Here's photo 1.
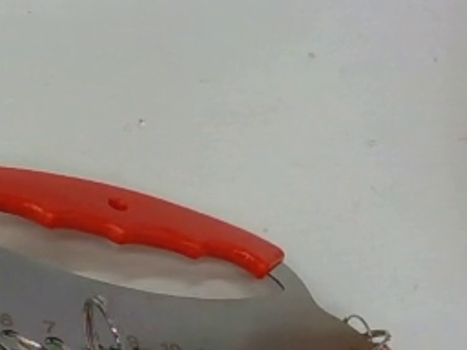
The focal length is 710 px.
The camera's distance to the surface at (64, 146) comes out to 24 centimeters.
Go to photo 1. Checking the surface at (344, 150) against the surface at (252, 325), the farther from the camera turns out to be the surface at (344, 150).
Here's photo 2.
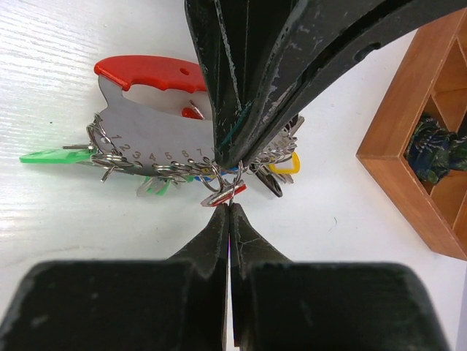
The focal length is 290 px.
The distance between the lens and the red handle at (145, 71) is 15 centimeters.
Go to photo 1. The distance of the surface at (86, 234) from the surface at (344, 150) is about 11 centimeters.
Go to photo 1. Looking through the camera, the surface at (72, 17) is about 27 centimeters away.
